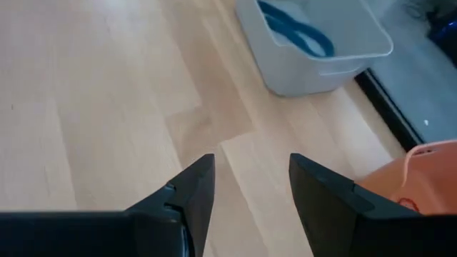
fingertip plane to the orange basket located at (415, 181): 15.6 centimetres
the orange basket left/right of gripper: right
gripper-frame vertical shift to the orange basket: down: 11.2 centimetres
the black strip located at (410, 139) forward distance from tips along the approach axis: 19.1 centimetres
the black strip lateral side vs the fingertips: right
